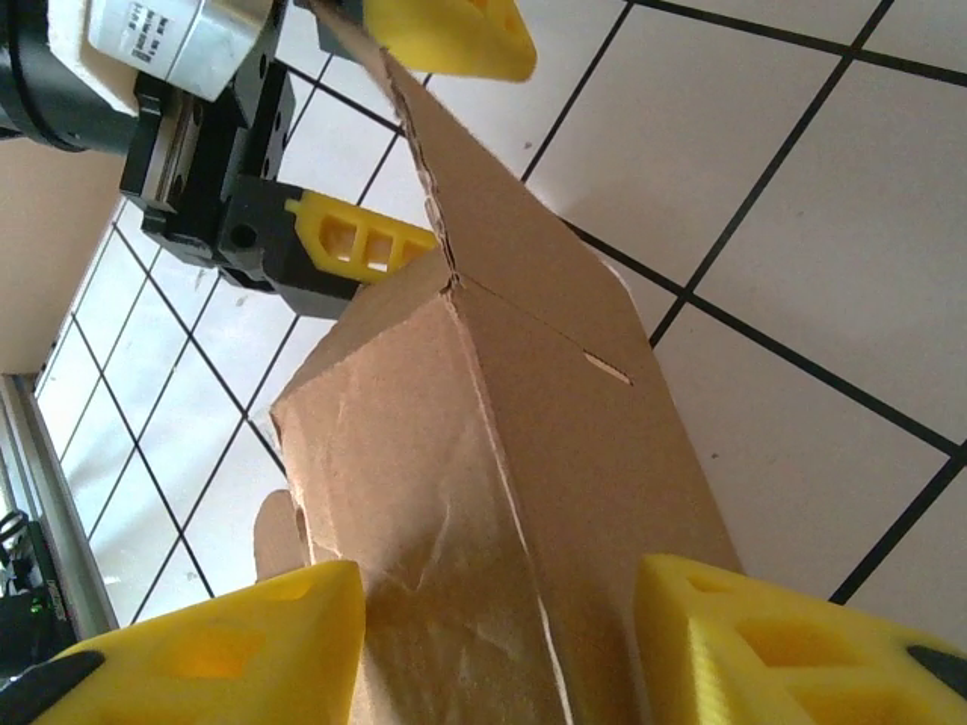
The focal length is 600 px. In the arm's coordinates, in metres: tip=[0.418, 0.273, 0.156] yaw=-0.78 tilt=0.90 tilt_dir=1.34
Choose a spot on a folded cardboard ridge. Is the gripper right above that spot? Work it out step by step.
Folded cardboard ridge: at (514, 453)
Spot straight below the gripper: (496, 589)
Gap right in the image ≈ 0.008 m
Gap up in the image ≈ 0.020 m
Image right, in the arm's axes = (cos(yaw), sin(yaw)) = (cos(-0.78), sin(-0.78)) = (0.711, -0.703)
Image up, in the arm's axes = (-sin(yaw), cos(yaw)) = (0.703, 0.711)
Move = gap right · image right + gap up · image up = 0.008 · (0.711, -0.703) + 0.020 · (0.703, 0.711) = (0.020, 0.009) m
Goal = tip + move = (0.418, 0.273) + (0.020, 0.009) = (0.438, 0.282) m
Distance to move = √(0.020² + 0.009²) = 0.022 m
Lined up (within 0.02 m)? 0.022 ≥ 0.02, so no
